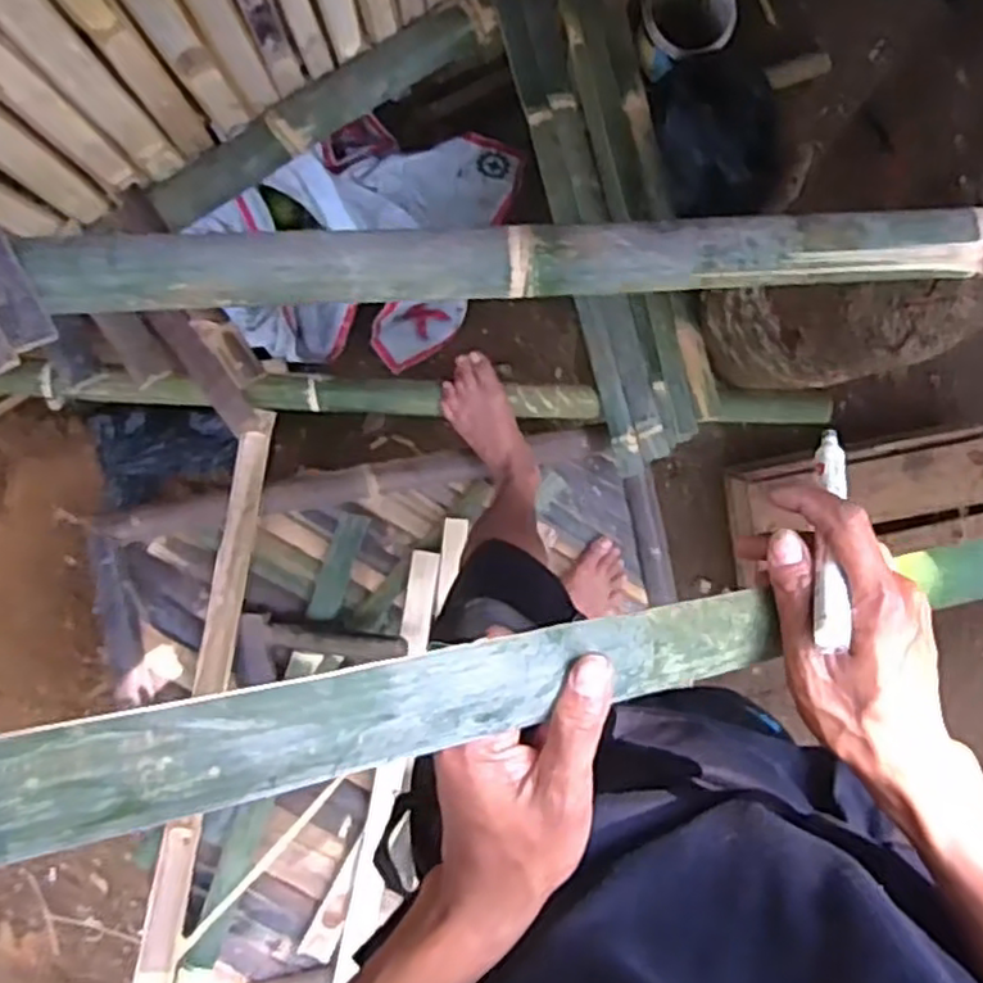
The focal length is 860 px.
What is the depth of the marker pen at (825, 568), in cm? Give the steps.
Edges: (832, 428), (832, 653)
True size parallel to the image plane ≈ 11.0 cm
Size in the image = 653 - 428 = 225 px
Distance = focal length · true size / size in the image = 860 · 11.0 / 225 = 42.0 cm
